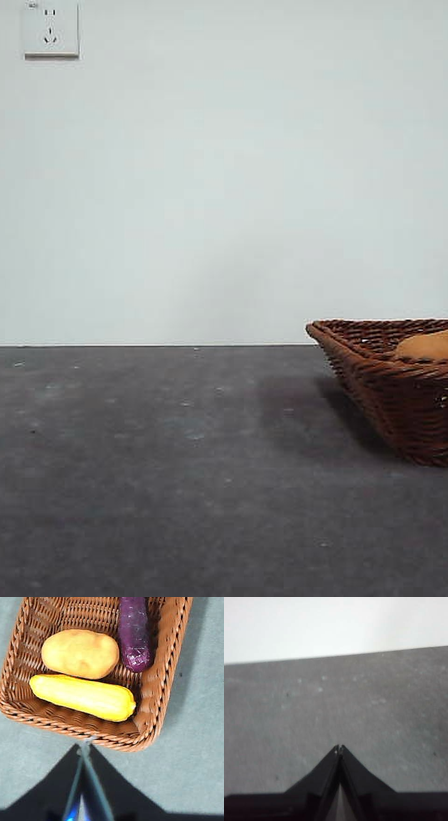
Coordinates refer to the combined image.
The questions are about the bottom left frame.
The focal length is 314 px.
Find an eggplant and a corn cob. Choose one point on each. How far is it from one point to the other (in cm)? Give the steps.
Eggplant: at (135, 610), depth ≈ 36.5 cm
Corn cob: at (82, 697), depth ≈ 35.7 cm
Difference across the image ≈ 11.7 cm
Depth difference = 36.5 - 35.7 = 0.8 cm
Total distance = √(difference across the image² + depth difference²) = √(11.7² + 0.8²) = 11.7 cm
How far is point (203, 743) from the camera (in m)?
0.372
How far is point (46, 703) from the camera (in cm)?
39.5
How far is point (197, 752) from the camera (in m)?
0.371
